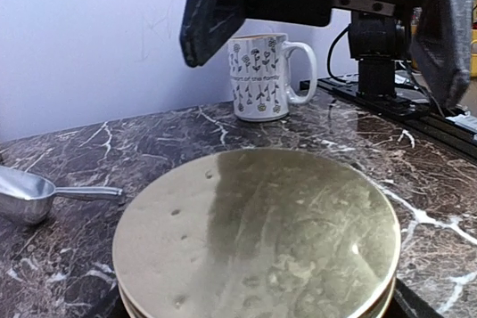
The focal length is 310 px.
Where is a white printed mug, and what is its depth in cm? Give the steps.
Location: (259, 77)
Edges: (270, 34), (276, 119)
Size in pixels = √((276 − 270)² + (119 − 34)²) = 85 px
Physical size ≈ 11.9 cm
Depth = focal length × physical size / size in pixels = 310 × 11.9 / 85 = 43.4 cm
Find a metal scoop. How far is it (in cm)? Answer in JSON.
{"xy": [18, 191], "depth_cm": 20.9}
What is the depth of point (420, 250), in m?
0.168
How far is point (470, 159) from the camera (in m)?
0.266
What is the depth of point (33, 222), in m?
0.211
